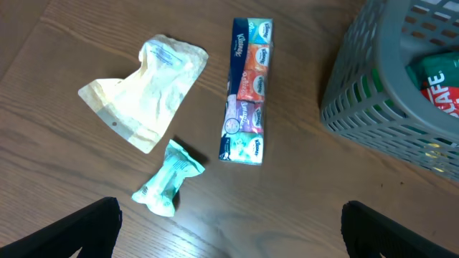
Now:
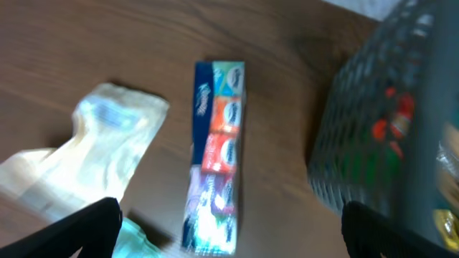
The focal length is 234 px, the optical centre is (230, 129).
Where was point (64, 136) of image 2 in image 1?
[124, 76]
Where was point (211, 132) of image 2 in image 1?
[245, 70]
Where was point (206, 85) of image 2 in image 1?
[242, 34]
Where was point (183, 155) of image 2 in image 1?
[219, 94]
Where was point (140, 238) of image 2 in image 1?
[183, 153]
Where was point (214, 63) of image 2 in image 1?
[249, 19]
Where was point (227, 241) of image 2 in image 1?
[255, 154]
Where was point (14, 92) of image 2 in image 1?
[87, 41]
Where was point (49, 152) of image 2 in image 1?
[119, 80]
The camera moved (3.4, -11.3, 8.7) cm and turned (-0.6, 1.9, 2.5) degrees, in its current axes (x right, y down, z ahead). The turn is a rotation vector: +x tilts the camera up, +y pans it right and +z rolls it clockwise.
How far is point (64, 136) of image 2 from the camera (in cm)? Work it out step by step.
Match in image 1: (124, 76)
Lens distortion: small
Corrected for the turn = (124, 76) rotated by (0.6, -1.9, -2.5) degrees = (112, 77)
Shift in y = 77 - 136 = -59 px
Pixels from centre = 77 - 129 = -52 px
Depth = (focal length * move down - pixels from centre * move ahead) / shift = (234 * (-11.3) - (-52) * 8.7) / (-59) = (-2644.2 - (-452.4)) / (-59) = -2191.8 / (-59) = 37.1 cm
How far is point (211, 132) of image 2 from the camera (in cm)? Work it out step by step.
Match in image 1: (245, 70)
Lens distortion: small
Corrected for the turn = (245, 70) rotated by (0.6, -1.9, -2.5) degrees = (235, 67)
Shift in y = 67 - 132 = -65 px
Pixels from centre = 67 - 129 = -62 px
Depth = (focal length * move down - pixels from centre * move ahead) / shift = (234 * (-11.3) - (-62) * 8.7) / (-65) = (-2644.2 - (-539.4)) / (-65) = -2104.8 / (-65) = 32.4 cm
